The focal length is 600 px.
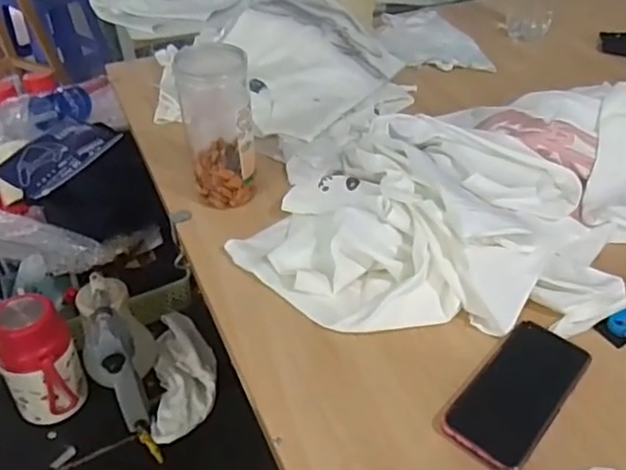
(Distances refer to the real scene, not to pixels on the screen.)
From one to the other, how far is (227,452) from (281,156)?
68.5cm

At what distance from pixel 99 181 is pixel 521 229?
76.1 centimetres

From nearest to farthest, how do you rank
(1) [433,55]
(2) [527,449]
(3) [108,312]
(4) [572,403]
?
(2) [527,449]
(4) [572,403]
(3) [108,312]
(1) [433,55]

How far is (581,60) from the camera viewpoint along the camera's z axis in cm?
112.6

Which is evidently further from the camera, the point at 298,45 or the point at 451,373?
the point at 298,45

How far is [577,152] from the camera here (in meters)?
0.77

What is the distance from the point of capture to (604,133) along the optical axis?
2.536ft

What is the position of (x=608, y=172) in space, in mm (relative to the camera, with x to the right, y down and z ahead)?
(392, -82, 767)

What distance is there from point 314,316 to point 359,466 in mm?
169

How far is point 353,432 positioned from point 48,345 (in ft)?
1.75

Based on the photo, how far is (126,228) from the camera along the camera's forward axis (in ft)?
3.58

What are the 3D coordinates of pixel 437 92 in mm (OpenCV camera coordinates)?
(219, -250, 1034)

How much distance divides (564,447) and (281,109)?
0.62 meters

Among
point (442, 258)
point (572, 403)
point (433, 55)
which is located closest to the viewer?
point (572, 403)

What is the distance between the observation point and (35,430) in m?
0.93

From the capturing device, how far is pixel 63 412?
0.93 metres

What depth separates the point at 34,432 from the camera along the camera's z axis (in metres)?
0.93

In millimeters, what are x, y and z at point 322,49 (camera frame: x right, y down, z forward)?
(18, -310, 996)

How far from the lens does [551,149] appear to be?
0.77 metres

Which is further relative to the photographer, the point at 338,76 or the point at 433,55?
the point at 433,55

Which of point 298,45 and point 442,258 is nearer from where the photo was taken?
point 442,258

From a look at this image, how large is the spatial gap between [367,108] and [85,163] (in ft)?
1.70

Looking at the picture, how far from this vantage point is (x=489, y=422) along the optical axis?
515 mm
